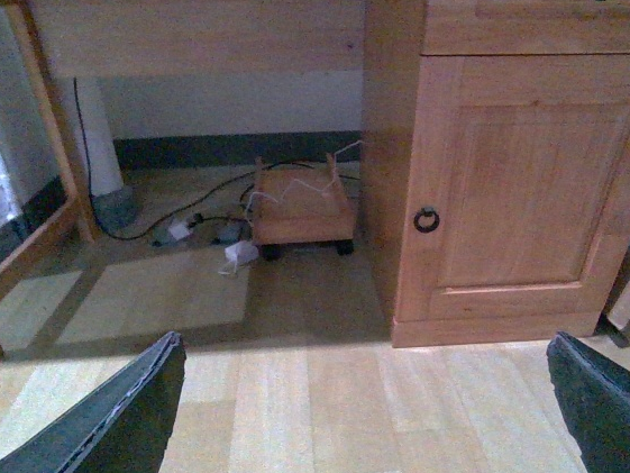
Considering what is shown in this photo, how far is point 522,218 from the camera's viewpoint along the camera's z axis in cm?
73.1

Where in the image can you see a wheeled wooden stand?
[300, 209]

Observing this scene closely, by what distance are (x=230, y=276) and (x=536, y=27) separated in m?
0.805

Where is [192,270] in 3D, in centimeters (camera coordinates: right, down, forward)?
(-30.5, 8.5, 112.3)

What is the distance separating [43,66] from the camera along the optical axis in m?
0.987

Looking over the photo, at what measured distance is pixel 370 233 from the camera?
1.013 meters

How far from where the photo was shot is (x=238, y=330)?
0.920 m

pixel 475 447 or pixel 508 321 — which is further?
pixel 508 321

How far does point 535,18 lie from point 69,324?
3.283ft

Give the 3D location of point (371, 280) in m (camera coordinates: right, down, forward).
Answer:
(0.135, 0.105, 1.069)

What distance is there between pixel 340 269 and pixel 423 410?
1.484 ft

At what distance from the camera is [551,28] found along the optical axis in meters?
0.587

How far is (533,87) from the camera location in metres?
0.625

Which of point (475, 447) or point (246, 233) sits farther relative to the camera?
point (246, 233)

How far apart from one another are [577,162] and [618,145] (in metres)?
0.064

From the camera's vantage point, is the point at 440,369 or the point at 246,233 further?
the point at 246,233

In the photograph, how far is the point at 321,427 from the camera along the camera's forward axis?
71.1cm

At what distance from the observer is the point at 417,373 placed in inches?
31.52
